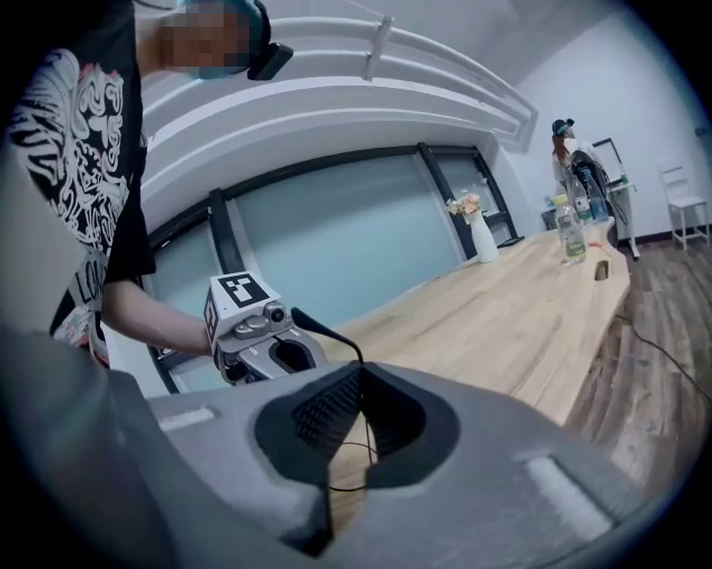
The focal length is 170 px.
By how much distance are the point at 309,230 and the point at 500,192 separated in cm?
212.2

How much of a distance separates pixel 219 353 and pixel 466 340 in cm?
36.0

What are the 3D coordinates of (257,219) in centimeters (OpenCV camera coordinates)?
(-67.6, -41.4, 99.0)

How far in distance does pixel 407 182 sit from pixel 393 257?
26.53 inches

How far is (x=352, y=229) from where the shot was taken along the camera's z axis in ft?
3.72

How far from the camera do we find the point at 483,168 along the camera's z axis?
1.45 m

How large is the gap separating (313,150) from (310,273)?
0.84 metres

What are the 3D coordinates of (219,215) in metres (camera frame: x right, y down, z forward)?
(-0.876, -0.418, 0.842)

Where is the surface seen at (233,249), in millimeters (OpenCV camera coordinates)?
(-751, -190, 861)

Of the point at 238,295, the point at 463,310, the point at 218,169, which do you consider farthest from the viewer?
the point at 218,169

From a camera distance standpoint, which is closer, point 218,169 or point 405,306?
point 405,306

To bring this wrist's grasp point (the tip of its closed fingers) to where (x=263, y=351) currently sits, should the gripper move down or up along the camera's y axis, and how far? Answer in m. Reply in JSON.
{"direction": "down", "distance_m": 0.025}

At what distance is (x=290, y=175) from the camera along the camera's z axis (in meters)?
1.02

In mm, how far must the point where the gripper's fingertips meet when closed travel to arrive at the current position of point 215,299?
163

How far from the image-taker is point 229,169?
74.9 cm

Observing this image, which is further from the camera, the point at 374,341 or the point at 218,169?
the point at 218,169

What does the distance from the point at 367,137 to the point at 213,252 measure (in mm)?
1336

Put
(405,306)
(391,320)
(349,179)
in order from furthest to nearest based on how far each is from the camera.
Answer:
(349,179) > (405,306) > (391,320)

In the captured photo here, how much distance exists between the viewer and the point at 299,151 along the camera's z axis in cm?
90.0

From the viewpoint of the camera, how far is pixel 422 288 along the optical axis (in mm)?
762

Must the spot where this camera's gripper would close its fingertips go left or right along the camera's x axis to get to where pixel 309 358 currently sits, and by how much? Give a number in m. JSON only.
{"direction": "left", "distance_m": 0.051}

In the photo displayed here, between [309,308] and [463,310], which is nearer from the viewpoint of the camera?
[463,310]

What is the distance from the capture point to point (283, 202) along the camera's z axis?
103.2 cm

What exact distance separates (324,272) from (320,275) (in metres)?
0.03

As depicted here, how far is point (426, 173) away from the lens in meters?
1.29

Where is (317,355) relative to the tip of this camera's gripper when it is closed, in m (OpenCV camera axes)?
(-0.043, 0.038, 0.086)

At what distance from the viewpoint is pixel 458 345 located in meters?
0.26
